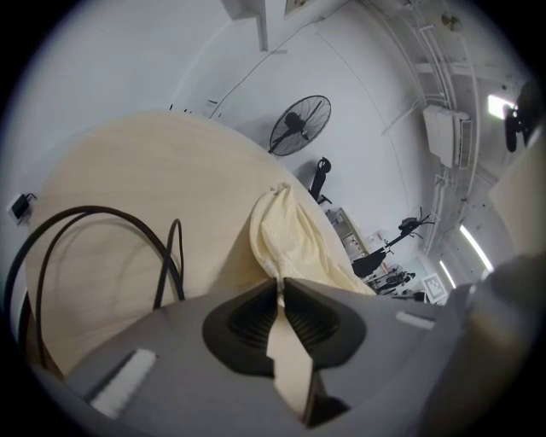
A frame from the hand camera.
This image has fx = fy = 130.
- The point at (368, 214) is how far from the camera, in centimetres? A rough figure will do. Digits only.
= 250
- The point at (371, 184) is how far from the camera, in centimetres? A rough figure will do. Digits only.
= 199
- The point at (245, 195) is how far from the camera, in centimetres? A rough figure will do. Digits only.
= 29
- The point at (282, 172) is how far from the camera, in centimetres? A rough figure will do. Digits only.
= 66
- The point at (330, 154) is how far from the camera, in centimetres? A rough figure will do. Digits only.
= 165
- The point at (262, 107) is how far from the camera, in centimetres? A rough figure will do. Digits only.
= 120
- Find the distance between the point at (219, 265) and the camera. In centimetres, please. A rough figure will do. Digits only.
= 16
